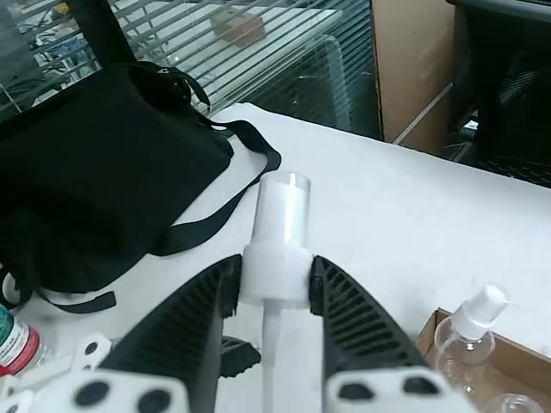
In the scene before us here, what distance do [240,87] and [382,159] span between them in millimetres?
472

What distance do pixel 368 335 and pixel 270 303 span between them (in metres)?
0.039

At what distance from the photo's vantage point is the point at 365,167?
1.930 feet

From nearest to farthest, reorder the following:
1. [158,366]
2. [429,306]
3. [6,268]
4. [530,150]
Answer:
[158,366], [429,306], [6,268], [530,150]

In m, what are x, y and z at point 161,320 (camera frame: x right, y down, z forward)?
(-0.030, 0.028, 0.096)

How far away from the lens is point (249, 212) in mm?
576

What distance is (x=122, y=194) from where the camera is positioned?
0.522 metres

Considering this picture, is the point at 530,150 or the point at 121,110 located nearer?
the point at 121,110

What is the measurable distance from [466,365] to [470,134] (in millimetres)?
587

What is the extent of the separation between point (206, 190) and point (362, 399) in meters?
0.584

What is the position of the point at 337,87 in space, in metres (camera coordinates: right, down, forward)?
(0.168, -0.374, 1.216)

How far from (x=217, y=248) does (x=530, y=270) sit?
37.7cm

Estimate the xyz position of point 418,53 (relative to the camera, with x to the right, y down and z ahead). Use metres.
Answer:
(0.418, -0.476, 1.210)

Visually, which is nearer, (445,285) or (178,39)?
(445,285)

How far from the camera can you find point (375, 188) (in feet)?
1.809

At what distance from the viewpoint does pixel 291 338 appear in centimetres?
41.9

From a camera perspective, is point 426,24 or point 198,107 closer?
point 198,107

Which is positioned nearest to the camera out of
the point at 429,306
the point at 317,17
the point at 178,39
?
the point at 429,306

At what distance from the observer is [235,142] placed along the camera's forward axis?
721mm

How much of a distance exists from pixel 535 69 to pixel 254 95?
623mm

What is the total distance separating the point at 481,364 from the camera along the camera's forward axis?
0.282 metres

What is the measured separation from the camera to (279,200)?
4.94 inches

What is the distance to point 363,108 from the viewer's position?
4.177 ft
